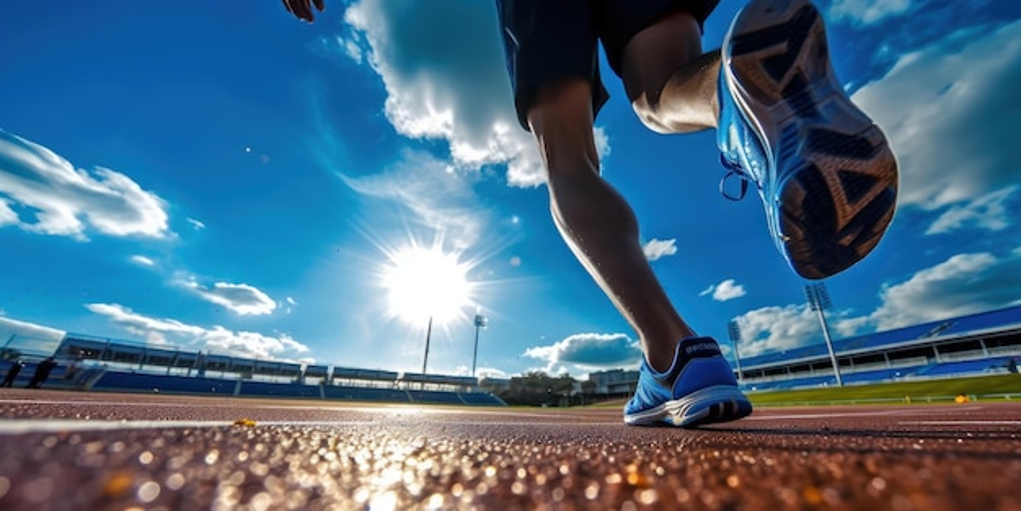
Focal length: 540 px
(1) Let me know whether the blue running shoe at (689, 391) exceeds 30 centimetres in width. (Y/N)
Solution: N
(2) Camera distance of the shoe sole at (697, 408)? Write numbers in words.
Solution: seventy-nine centimetres
